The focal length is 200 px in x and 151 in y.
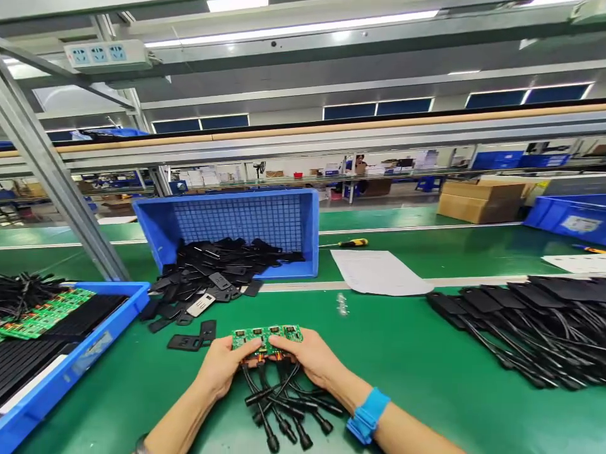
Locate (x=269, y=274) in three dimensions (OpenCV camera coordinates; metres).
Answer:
(-0.103, 0.197, 0.607)

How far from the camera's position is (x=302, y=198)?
67.1cm

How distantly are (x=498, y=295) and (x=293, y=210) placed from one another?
0.546 meters

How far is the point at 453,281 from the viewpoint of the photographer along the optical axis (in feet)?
1.980

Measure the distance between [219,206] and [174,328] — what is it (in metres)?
0.468

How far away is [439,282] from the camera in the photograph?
60.1 cm

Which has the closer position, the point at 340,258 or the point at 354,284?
the point at 354,284

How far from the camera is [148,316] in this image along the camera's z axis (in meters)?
0.421

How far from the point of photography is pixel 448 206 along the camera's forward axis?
1.245m

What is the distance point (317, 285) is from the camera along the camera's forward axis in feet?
1.957

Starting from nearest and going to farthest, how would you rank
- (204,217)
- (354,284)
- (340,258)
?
(354,284), (204,217), (340,258)

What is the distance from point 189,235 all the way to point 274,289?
0.393m

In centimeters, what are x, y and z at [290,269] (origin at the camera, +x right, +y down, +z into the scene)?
(-4.2, 18.4, 65.9)

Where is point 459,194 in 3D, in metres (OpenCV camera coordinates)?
(0.751, -0.214, 1.188)

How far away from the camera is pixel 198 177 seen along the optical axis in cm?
343.7

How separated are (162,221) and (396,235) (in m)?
1.113

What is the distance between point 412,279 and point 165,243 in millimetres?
729

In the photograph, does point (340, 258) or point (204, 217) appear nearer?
point (204, 217)

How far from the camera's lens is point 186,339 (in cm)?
37.5

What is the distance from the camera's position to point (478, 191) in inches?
44.57

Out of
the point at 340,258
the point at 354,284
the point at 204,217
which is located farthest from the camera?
the point at 340,258

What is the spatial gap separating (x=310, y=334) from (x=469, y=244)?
3.921 ft
